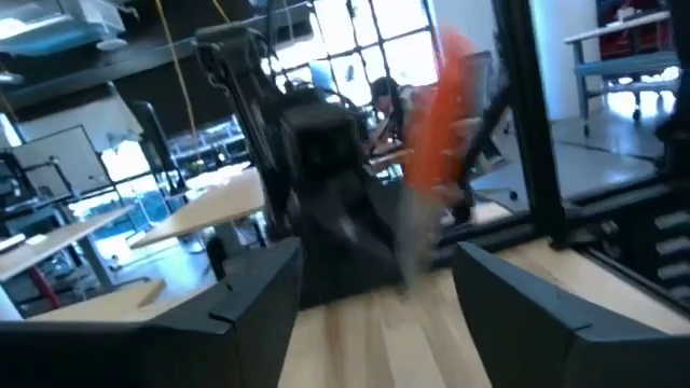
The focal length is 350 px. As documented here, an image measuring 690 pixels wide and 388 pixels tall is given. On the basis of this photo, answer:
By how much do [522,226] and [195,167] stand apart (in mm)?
3543

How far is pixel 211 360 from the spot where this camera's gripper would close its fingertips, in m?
0.068

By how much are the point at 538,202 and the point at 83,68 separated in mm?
4623

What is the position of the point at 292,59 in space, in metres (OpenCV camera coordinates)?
(-0.573, -1.411, 3.585)

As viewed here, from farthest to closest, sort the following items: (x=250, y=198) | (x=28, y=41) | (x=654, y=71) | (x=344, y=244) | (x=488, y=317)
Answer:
1. (x=28, y=41)
2. (x=654, y=71)
3. (x=250, y=198)
4. (x=344, y=244)
5. (x=488, y=317)

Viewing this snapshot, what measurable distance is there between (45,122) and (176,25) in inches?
69.12

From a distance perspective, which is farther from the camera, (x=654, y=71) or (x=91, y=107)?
(x=91, y=107)

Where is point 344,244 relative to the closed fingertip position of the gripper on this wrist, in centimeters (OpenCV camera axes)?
(-1.2, 0.8, 9.4)

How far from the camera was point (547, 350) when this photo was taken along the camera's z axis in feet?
0.209

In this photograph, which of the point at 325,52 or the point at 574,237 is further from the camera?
the point at 325,52

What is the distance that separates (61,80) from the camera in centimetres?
366.3

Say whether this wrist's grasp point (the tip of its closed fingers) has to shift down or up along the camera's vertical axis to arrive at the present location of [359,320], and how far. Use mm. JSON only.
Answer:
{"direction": "down", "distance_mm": 144}

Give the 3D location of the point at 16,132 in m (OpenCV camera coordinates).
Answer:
(-3.554, -0.697, 3.711)

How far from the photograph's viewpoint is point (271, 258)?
3.58 inches

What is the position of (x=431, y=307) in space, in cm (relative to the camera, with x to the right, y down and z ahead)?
(10.5, 14.0, 44.1)

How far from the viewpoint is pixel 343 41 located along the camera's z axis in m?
3.551

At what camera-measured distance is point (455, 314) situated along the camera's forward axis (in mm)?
417

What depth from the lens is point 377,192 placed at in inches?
9.19

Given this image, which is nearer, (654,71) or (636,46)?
(654,71)

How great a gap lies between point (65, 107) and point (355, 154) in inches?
185.08

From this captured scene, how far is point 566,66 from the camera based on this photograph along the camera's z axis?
3.323 metres

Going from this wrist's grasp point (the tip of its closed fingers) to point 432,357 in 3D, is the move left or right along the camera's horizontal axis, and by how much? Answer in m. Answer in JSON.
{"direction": "right", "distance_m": 0.078}

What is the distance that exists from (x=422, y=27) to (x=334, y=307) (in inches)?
147.54

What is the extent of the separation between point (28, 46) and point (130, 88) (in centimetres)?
93.6

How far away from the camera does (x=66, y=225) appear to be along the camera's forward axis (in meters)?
3.350

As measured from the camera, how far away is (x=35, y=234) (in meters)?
3.182

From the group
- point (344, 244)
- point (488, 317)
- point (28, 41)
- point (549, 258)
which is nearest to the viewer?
point (488, 317)
